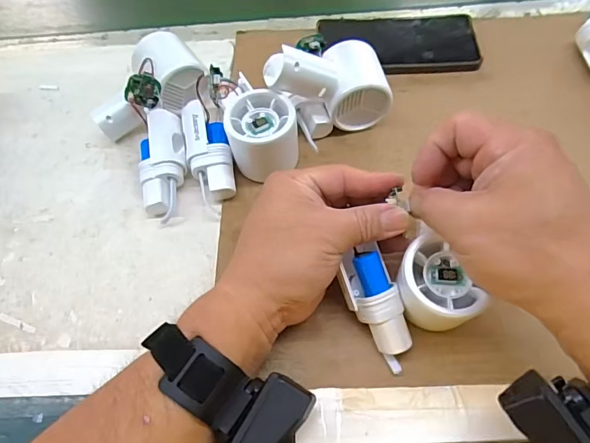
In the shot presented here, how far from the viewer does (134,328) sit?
0.330 m

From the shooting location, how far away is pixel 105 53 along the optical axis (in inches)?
19.52

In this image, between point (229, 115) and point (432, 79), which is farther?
point (432, 79)

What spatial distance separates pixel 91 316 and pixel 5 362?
0.064 m

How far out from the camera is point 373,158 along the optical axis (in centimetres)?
38.9

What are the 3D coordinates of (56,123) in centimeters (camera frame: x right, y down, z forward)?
(-24.2, -9.9, 44.6)

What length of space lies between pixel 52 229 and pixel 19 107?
164 millimetres

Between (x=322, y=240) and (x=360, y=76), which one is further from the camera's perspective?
(x=360, y=76)

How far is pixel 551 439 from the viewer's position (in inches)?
8.93

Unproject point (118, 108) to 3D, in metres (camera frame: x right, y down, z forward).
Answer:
(-0.163, -0.104, 0.406)

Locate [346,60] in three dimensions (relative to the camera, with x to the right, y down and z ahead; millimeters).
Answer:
(46, -143, 391)

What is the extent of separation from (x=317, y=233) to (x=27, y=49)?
449 millimetres

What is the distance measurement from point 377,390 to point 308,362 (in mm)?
50

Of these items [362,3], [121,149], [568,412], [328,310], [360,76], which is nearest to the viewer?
[568,412]

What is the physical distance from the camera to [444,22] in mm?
476

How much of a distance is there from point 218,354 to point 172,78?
262 mm

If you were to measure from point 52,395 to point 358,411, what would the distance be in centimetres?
21.4

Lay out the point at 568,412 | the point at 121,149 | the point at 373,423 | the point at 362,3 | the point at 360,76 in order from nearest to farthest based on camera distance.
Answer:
the point at 568,412 < the point at 373,423 < the point at 360,76 < the point at 121,149 < the point at 362,3

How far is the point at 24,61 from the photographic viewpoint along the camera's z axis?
492 mm

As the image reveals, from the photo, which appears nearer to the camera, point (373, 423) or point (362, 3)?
point (373, 423)

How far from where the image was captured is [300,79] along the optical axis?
352mm

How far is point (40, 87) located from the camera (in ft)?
1.545

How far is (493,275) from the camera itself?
0.223m
